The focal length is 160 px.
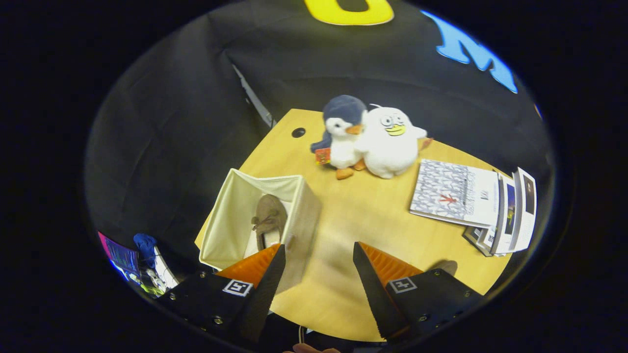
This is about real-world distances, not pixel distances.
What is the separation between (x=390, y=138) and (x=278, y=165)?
36.6 centimetres

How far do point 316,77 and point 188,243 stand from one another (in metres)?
1.313

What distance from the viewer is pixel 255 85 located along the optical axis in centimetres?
66.9

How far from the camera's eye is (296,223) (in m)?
0.262

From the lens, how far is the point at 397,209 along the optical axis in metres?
0.364

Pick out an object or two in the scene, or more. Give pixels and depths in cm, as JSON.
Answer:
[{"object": "matt cloth box", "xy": [230, 221], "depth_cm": 34.6}, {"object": "suede-like shoe", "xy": [269, 218], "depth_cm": 39.2}]

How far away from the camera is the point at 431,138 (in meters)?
0.331

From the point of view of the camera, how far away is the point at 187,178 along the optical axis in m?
0.664

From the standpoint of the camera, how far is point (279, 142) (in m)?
0.586

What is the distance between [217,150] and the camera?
76.2 centimetres

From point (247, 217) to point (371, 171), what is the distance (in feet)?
1.195

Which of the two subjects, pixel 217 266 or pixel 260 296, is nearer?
pixel 260 296

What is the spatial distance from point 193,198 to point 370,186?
93.2 cm

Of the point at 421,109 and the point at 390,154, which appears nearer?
the point at 390,154

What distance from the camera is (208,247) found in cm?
26.7

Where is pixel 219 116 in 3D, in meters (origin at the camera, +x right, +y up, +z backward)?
(-0.526, 0.401, -0.665)

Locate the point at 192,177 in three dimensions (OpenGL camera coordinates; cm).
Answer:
(-69.5, 3.7, -69.0)

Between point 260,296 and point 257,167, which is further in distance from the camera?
point 257,167
